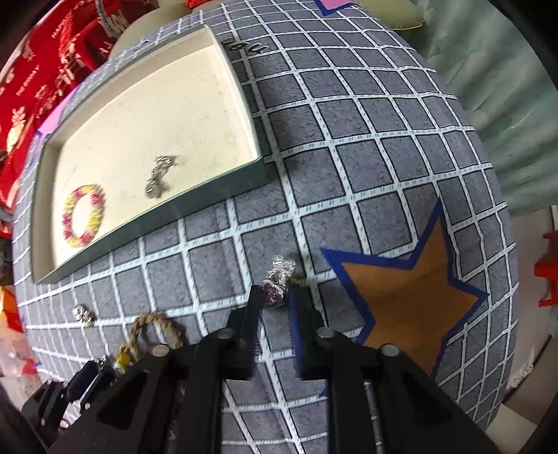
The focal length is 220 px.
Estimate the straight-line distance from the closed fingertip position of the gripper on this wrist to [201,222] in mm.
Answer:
67

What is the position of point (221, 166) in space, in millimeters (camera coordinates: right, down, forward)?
(-35, -49, 136)

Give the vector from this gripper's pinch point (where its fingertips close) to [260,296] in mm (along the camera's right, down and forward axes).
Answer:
(-8, -7, -23)

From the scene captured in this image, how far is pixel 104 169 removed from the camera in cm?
14.8

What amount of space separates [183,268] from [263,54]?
20.4 centimetres

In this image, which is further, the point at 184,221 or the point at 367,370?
the point at 184,221

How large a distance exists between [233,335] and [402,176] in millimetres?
144

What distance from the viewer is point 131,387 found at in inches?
1.81

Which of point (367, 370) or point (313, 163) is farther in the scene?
point (313, 163)

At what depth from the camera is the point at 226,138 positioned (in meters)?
0.139

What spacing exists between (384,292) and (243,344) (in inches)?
3.70

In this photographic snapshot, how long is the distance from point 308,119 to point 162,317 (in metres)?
0.175

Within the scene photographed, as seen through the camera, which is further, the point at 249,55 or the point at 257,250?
the point at 249,55

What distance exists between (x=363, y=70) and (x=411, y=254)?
170 mm

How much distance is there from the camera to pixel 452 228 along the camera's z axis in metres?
0.120

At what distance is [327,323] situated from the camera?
121 mm

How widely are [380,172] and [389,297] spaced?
0.083 meters

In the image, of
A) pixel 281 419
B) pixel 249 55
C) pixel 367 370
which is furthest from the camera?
pixel 249 55

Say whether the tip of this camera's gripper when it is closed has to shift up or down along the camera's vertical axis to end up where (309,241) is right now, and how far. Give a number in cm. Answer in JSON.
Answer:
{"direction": "up", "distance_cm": 3.5}

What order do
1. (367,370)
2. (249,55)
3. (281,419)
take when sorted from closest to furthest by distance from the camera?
(367,370), (281,419), (249,55)

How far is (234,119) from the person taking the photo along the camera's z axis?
0.462ft

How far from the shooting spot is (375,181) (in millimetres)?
128

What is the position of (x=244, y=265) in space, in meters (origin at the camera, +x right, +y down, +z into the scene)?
(-0.017, 0.016, 0.129)

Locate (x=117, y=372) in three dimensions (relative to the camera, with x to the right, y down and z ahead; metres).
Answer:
(-0.142, 0.122, 0.127)

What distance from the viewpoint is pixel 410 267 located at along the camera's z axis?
0.120 m

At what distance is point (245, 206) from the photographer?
0.437 feet

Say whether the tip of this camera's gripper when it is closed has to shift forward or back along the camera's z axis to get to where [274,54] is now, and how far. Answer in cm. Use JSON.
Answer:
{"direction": "forward", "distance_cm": 2.1}
